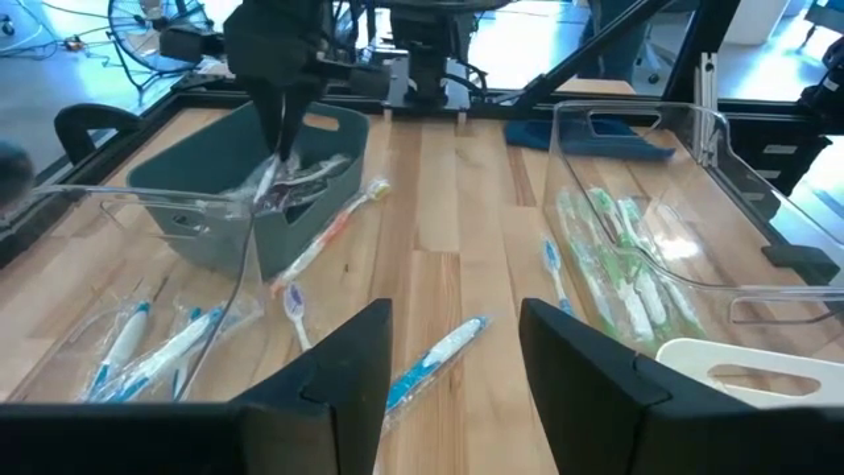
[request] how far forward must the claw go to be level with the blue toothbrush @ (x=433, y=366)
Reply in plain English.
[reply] Along where the gripper points, the separation between its tips and the blue toothbrush @ (x=433, y=366) is 0.16 meters.
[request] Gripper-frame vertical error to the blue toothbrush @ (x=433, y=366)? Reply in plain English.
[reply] The up/down move of the end effector in its own frame that lines it up with the blue toothbrush @ (x=433, y=366) is 0.13 meters down.
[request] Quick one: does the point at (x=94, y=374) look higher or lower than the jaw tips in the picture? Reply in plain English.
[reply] In the picture, the point at (x=94, y=374) appears lower than the jaw tips.
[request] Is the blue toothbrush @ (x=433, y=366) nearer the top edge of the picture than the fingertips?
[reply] No.
